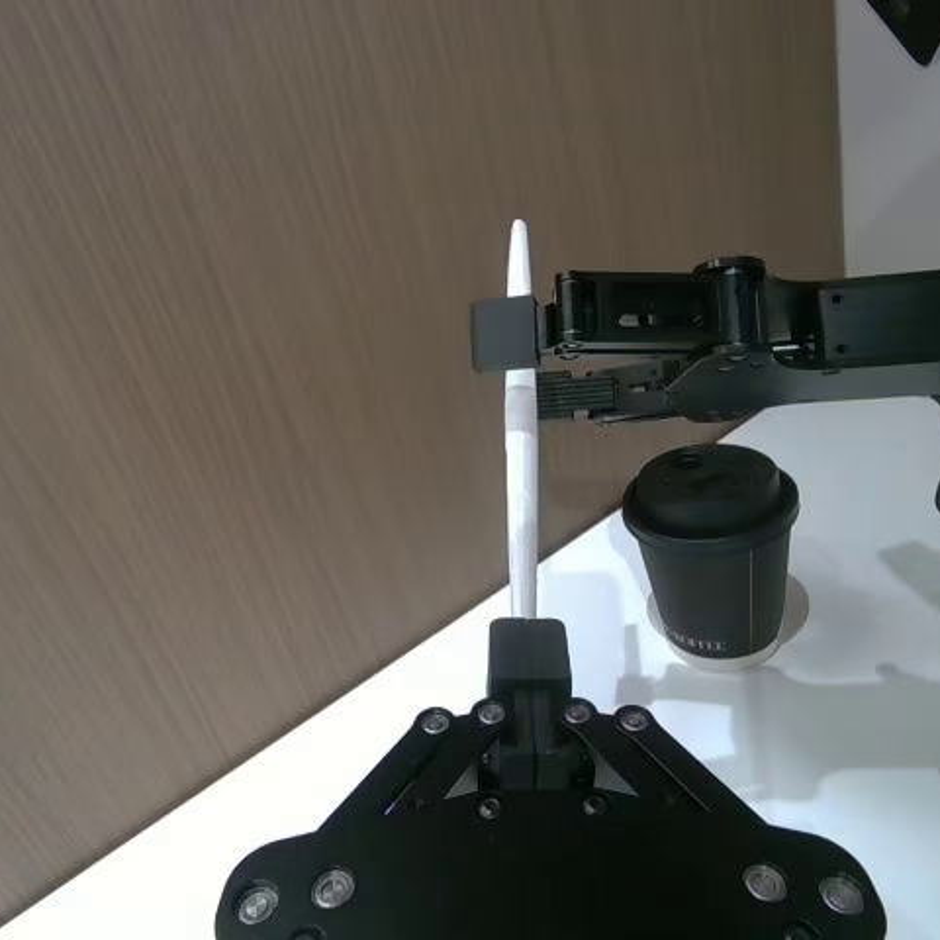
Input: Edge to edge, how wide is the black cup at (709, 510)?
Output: 0.075 meters
